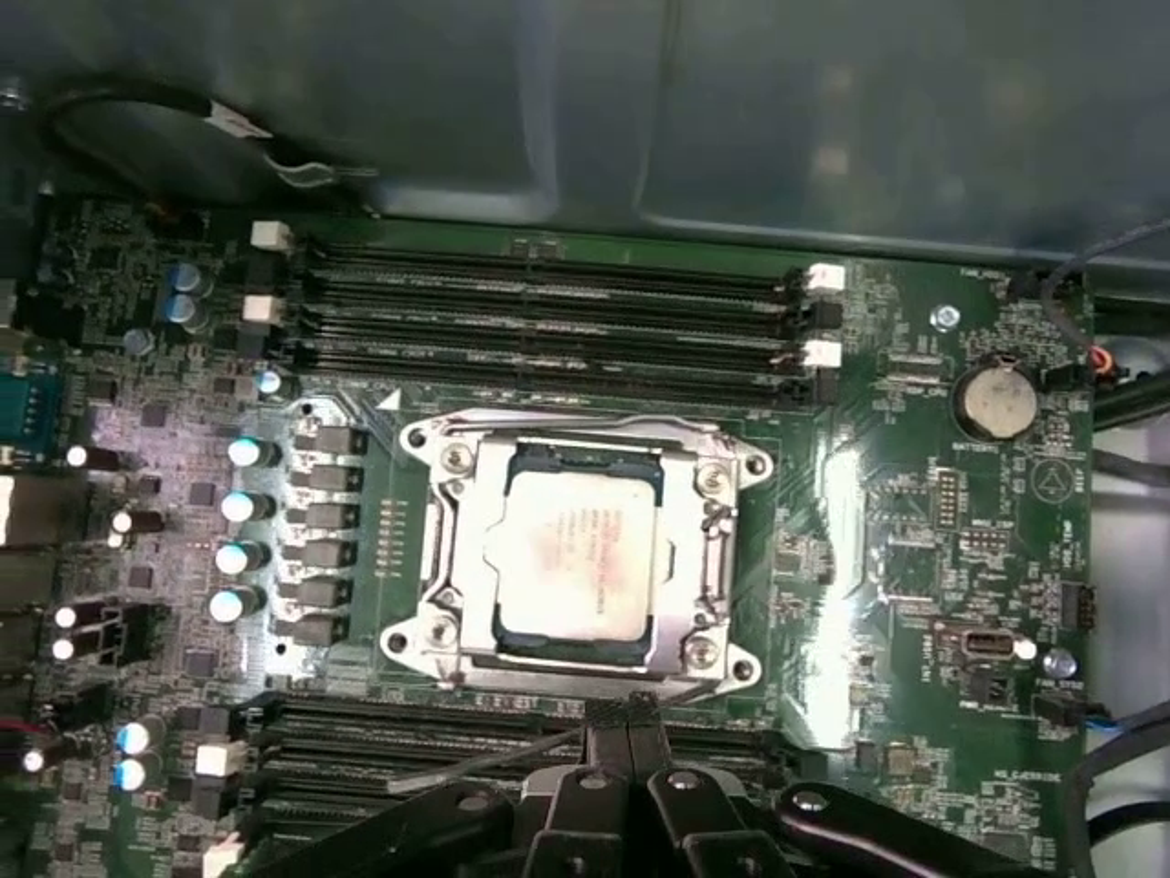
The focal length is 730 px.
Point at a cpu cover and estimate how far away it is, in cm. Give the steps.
Pixel: (467, 551)
Opposite edges: (425, 544), (732, 563)
Span in the image = √((732 − 425)² + (563 − 544)²) = 308 px
Actual span ≈ 8.2 cm
Depth = focal length × actual span ÷ span in the image = 730 × 8.2 ÷ 308 = 19.4 cm
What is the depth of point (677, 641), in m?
0.191
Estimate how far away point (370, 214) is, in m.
0.210
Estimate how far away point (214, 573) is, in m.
0.198
